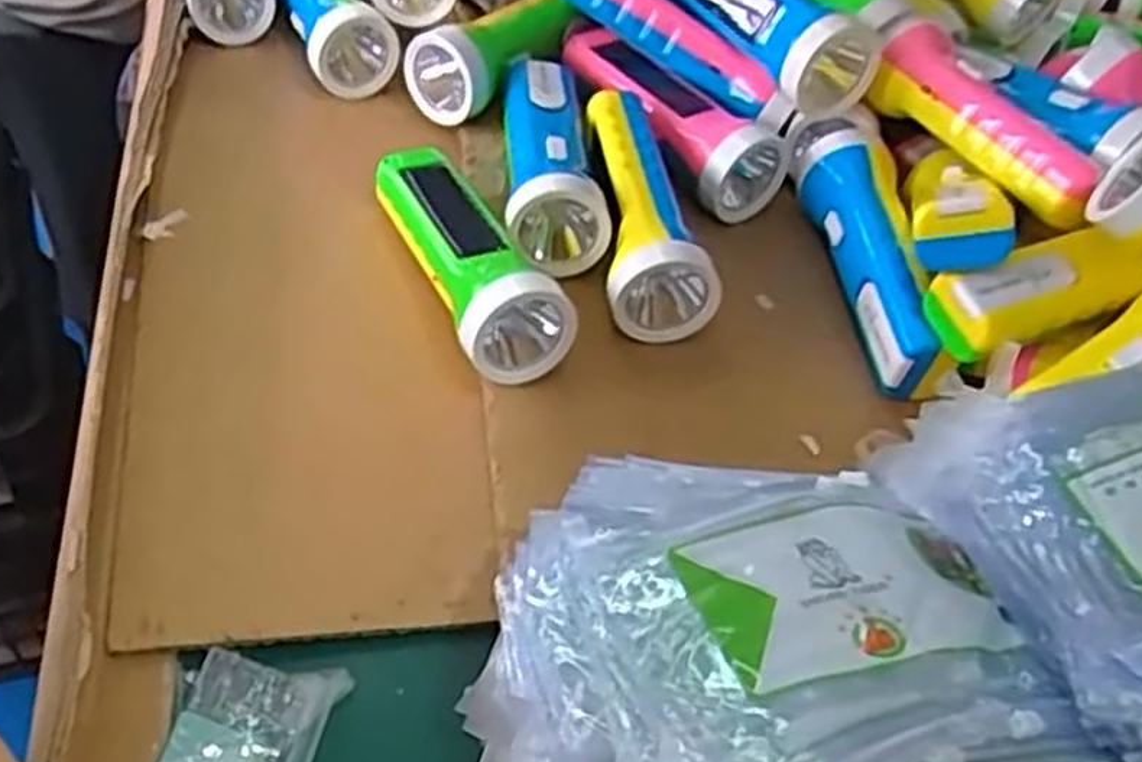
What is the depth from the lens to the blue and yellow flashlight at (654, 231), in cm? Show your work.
Edge pixels: (631, 93), (659, 344)
Physical size parallel to the image plane ≈ 13.7 cm
Size in pixels = √((659 − 631)² + (344 − 93)²) = 253 px
Focal length ≈ 1090 px
Depth = focal length × physical size / size in pixels = 1090 × 13.7 / 253 = 59.0 cm
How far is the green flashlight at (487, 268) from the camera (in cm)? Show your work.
Edge pixels: (384, 155), (552, 372)
Physical size parallel to the image plane ≈ 14.1 cm
Size in pixels = √((552 − 384)² + (372 − 155)²) = 274 px
Depth = focal length × physical size / size in pixels = 1090 × 14.1 / 274 = 56.1 cm
